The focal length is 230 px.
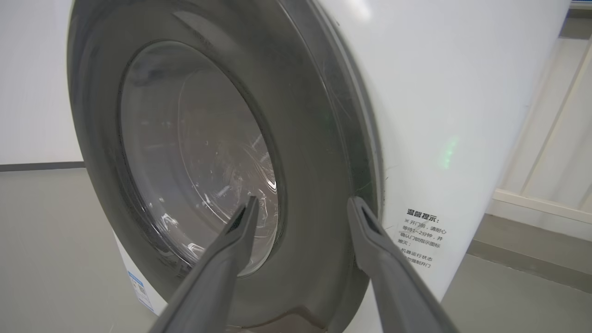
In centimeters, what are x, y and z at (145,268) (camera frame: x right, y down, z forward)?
(-25.5, 14.2, 38.7)

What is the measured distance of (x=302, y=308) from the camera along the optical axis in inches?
8.51

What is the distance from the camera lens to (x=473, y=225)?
161 mm

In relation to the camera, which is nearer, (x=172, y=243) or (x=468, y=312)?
(x=172, y=243)

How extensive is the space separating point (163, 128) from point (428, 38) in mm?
342

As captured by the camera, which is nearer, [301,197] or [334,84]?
[334,84]

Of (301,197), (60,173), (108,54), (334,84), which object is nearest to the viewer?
(334,84)

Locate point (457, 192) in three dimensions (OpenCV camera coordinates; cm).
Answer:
(11.7, 0.5, 15.9)

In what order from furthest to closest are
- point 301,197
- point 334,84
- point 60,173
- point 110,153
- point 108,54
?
1. point 60,173
2. point 110,153
3. point 108,54
4. point 301,197
5. point 334,84

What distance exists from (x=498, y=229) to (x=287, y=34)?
4.137ft

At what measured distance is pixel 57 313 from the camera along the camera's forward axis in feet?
1.91

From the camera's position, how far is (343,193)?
0.16 meters

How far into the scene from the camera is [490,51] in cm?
12.6

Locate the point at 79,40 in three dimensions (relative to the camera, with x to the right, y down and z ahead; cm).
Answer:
(-25.7, -17.4, 25.8)

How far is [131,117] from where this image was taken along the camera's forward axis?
1.057ft

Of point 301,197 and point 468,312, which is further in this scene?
point 468,312

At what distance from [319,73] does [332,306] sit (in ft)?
0.61

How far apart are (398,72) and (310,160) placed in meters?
0.09

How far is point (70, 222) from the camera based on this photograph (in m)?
0.93

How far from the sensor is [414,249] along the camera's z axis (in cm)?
18.7

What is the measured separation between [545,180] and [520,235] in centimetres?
25.4

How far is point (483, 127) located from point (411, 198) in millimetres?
66

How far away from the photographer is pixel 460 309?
2.252 ft
